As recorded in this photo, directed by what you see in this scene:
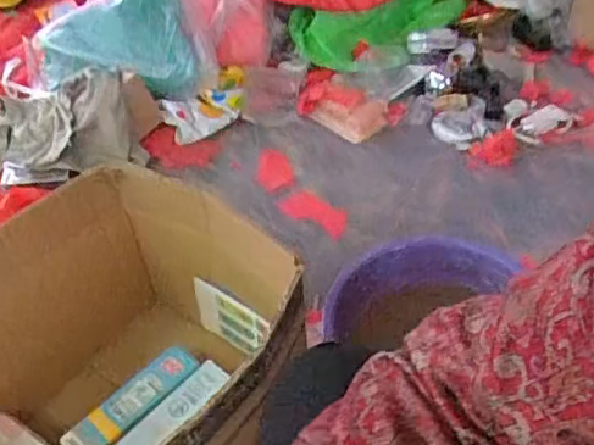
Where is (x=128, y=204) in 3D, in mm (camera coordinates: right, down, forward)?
(-199, -21, 821)

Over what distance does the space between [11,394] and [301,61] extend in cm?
83.8

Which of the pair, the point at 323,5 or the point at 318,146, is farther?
the point at 323,5

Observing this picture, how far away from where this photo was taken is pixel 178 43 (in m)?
1.333

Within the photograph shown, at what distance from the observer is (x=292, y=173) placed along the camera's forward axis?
4.013ft

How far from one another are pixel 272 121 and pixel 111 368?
1.853 ft

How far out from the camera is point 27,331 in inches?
33.34

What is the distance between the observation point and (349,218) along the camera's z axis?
1143 millimetres

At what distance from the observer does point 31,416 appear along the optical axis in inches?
33.95

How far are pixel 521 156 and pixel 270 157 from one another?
0.453 m

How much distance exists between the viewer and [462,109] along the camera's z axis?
1.317m

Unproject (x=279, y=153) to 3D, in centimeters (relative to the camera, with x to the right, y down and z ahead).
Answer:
(-3.0, -12.3, 123.3)

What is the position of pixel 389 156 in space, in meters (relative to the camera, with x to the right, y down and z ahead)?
(0.165, -0.117, 1.233)

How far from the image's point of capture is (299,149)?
4.090 ft

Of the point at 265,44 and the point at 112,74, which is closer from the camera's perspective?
the point at 112,74

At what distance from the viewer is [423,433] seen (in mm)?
309

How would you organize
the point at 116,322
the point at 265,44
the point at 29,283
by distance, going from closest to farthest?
the point at 29,283, the point at 116,322, the point at 265,44

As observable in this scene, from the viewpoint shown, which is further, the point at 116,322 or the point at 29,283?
the point at 116,322

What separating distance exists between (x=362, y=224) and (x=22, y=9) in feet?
3.132

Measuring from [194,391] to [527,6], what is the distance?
1.272m

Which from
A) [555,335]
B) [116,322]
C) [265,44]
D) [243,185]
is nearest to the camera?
[555,335]

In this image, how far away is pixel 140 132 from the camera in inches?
47.82

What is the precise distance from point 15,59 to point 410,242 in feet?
3.033
